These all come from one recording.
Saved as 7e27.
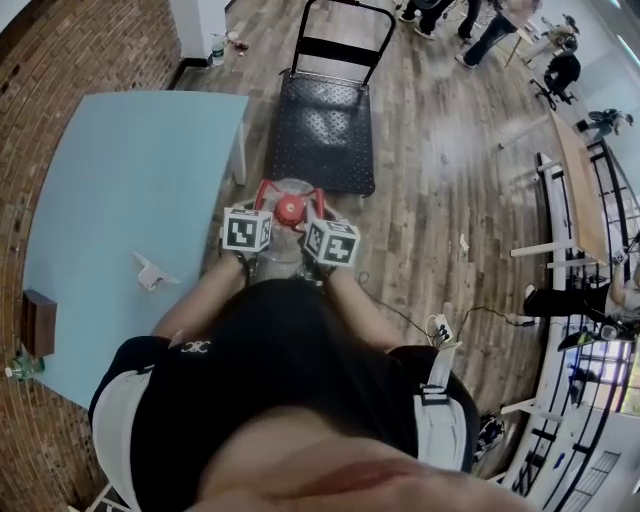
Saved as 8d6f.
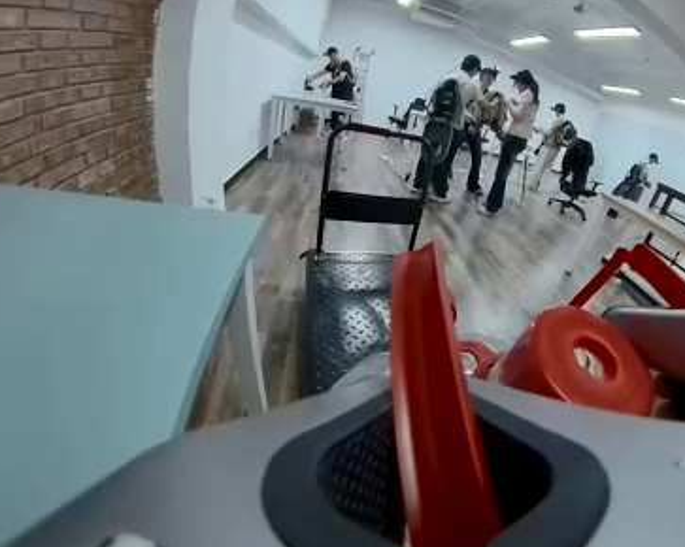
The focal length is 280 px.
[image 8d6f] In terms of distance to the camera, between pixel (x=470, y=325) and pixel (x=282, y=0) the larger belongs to pixel (x=282, y=0).
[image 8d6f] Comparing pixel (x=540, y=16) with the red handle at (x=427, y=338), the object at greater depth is pixel (x=540, y=16).
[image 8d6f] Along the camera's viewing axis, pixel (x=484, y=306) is 1.5 m out.
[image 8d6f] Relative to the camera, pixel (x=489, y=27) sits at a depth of 4.0 m.
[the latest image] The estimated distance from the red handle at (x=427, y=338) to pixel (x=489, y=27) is 7.0 m.
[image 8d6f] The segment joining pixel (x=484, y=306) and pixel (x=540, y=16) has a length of 5.9 m.
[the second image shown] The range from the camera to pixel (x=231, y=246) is 0.4 m.
